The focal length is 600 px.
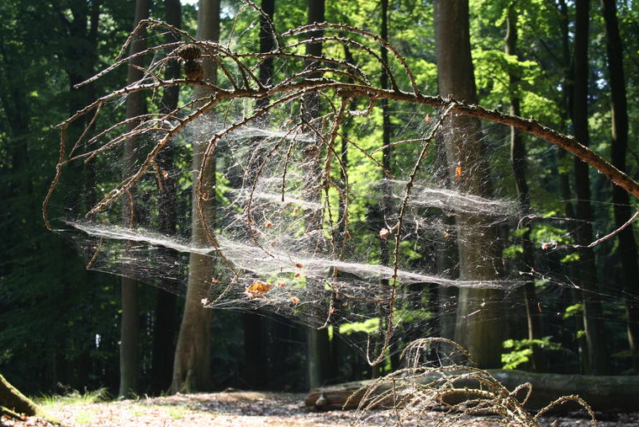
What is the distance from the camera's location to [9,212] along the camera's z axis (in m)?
15.6

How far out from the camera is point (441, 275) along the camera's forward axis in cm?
807

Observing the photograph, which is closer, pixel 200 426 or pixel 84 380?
pixel 200 426

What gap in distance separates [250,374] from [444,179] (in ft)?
33.8

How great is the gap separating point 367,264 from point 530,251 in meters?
5.26

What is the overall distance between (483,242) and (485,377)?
17.6 feet

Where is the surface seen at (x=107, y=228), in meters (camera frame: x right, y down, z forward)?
(-2.38, 0.17, 6.74)

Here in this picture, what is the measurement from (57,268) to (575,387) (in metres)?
12.3

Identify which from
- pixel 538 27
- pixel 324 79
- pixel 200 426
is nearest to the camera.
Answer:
pixel 324 79

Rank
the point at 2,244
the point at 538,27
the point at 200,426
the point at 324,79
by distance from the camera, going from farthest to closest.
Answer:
1. the point at 2,244
2. the point at 538,27
3. the point at 200,426
4. the point at 324,79

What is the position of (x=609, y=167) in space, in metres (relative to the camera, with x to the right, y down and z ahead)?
(1.15, -0.18, 2.41)

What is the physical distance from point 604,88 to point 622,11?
7.84 metres

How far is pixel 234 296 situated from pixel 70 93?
1140cm

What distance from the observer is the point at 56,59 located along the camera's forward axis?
17177 mm

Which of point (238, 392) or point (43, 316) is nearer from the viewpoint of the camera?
point (238, 392)

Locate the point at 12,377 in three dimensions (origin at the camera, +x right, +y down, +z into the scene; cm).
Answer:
(-798, 426, 1557)

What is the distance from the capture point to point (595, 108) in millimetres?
18339

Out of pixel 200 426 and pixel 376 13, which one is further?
pixel 376 13

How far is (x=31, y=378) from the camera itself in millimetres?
16672

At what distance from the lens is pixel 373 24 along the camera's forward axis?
620 inches

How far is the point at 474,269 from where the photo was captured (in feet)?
25.2

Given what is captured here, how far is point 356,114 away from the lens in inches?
108

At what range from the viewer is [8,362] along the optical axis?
624 inches
